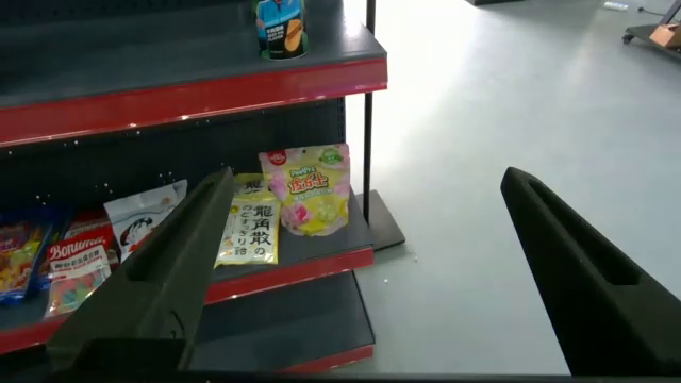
### What depth does the camera see the packets located at (x=303, y=192) at?
70.1cm

### Report the depth value at the spot at (x=645, y=98).
225.7cm

### How far do you reckon the spot at (x=160, y=92) is from the packets located at (x=303, y=192)?
35.2cm

### What depth would a depth sensor at the camera report for the spot at (x=195, y=126)?
78.6cm

### Calculate the distance from the spot at (x=394, y=194) to the spot at (x=645, y=98).
191.8cm

### What's the depth to the spot at (x=435, y=363)?
112.7cm

### Say whether the spot at (x=394, y=194) sits closer to the lens than the spot at (x=503, y=262) does. Yes or no?
no

### dist the spot at (x=215, y=98) to the spot at (x=503, y=262)?
132.1cm

